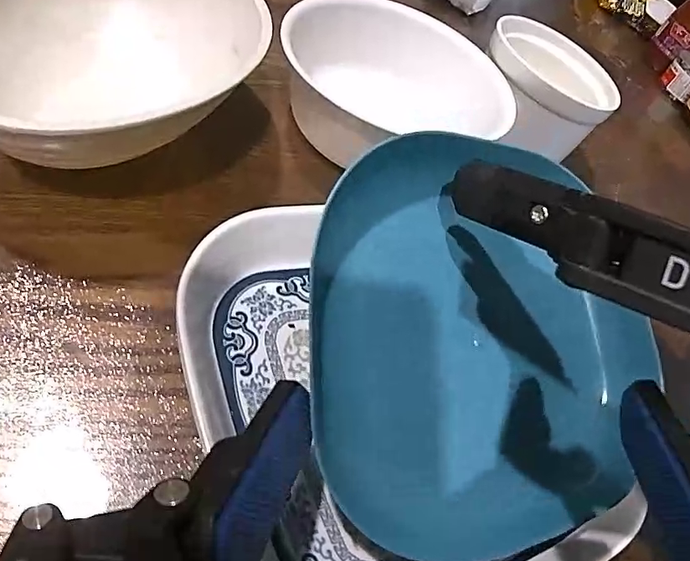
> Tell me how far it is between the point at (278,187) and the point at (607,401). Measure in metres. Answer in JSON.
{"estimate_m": 0.157}
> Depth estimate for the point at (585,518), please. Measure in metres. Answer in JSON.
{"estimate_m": 0.136}
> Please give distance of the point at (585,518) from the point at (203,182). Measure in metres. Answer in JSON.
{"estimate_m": 0.187}
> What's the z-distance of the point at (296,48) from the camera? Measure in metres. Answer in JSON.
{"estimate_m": 0.217}
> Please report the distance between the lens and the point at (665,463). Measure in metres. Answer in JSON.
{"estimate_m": 0.074}
